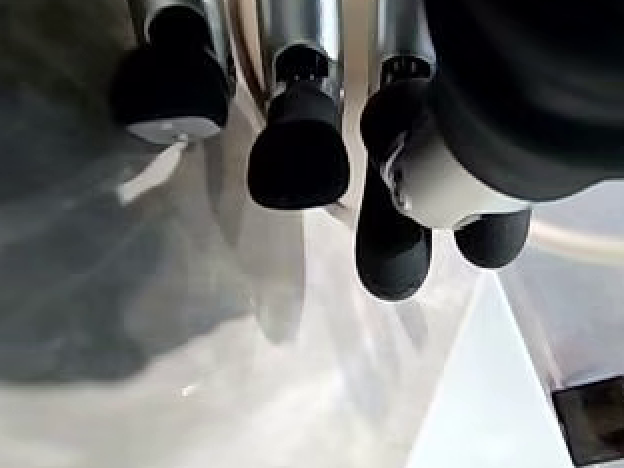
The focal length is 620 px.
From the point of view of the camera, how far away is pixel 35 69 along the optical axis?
9.9 centimetres

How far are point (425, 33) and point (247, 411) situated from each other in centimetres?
8.7

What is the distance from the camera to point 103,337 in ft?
0.323

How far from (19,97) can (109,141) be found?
1.8 centimetres

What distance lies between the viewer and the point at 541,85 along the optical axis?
0.058 meters

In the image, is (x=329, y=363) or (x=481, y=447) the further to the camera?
(x=481, y=447)

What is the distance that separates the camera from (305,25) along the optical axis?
0.146 meters

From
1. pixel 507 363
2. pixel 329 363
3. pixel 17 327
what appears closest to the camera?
pixel 17 327

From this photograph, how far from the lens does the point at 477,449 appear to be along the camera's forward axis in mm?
341

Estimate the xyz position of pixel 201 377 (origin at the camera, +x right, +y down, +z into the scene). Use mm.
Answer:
(-20, 26, 118)

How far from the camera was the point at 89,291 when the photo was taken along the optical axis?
0.322 feet

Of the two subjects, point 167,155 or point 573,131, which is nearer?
point 573,131

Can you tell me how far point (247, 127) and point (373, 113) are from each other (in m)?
0.045

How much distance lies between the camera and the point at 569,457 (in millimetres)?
342

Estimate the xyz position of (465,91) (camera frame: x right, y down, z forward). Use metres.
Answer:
(0.017, -0.016, 0.066)

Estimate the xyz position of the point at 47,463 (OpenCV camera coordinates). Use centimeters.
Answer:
(-3.3, 2.9, 8.5)

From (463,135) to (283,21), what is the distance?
84 mm

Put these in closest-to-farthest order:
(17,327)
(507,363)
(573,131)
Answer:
(573,131), (17,327), (507,363)

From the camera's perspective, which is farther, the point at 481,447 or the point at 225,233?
the point at 481,447

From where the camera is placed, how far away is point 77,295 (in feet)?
0.315

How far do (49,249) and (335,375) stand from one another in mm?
100

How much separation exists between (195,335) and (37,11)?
0.196 feet

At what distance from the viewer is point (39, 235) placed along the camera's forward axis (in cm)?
9.3
